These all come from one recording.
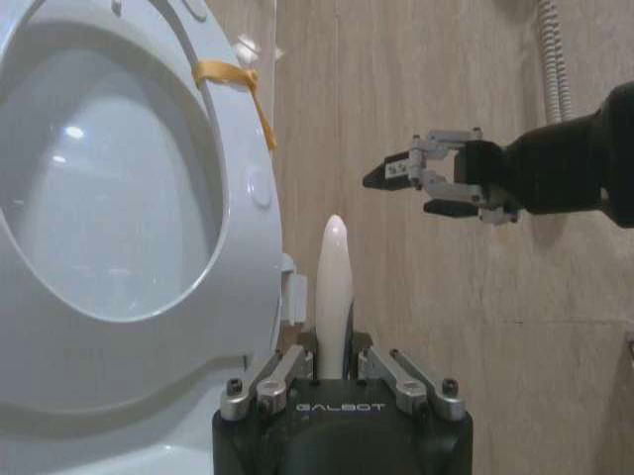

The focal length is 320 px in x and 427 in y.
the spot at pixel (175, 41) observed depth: 44.2 cm.
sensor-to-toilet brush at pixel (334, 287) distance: 17.3 cm.
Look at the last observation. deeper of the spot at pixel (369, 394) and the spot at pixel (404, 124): The spot at pixel (404, 124).
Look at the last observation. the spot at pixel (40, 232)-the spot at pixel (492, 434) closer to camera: The spot at pixel (40, 232).
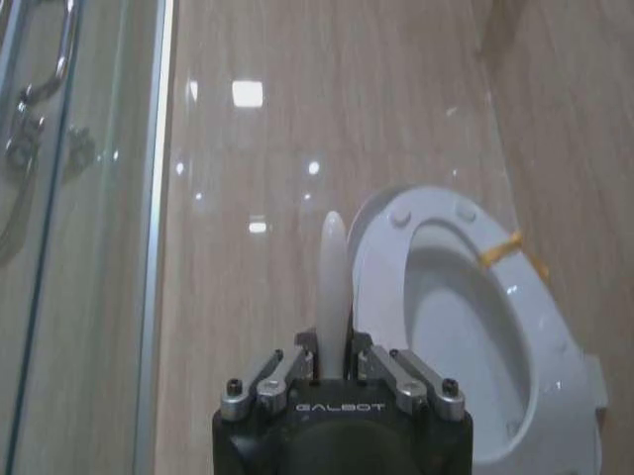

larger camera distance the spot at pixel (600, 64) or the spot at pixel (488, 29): The spot at pixel (488, 29).
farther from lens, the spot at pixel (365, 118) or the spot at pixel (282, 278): The spot at pixel (365, 118).
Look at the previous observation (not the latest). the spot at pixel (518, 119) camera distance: 52.5 cm.
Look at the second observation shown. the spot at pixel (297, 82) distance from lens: 100.1 cm.
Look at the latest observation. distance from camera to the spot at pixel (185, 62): 96.6 cm.
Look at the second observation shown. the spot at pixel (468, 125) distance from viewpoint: 105.7 cm.
